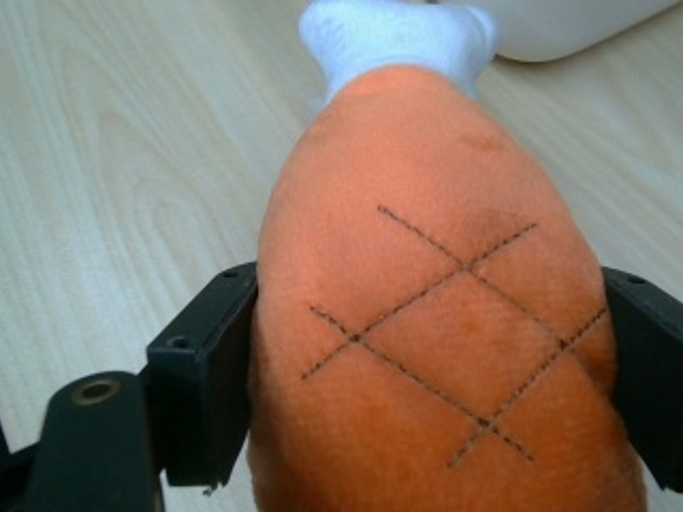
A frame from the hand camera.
The drumstick at x=430, y=321 is how far from the camera?
Answer: 7.0 cm
Of the spot at x=103, y=48 and the spot at x=278, y=242, which lies nearer to the camera?
Answer: the spot at x=278, y=242
Camera distance of the spot at x=188, y=242?
Answer: 17.1 cm
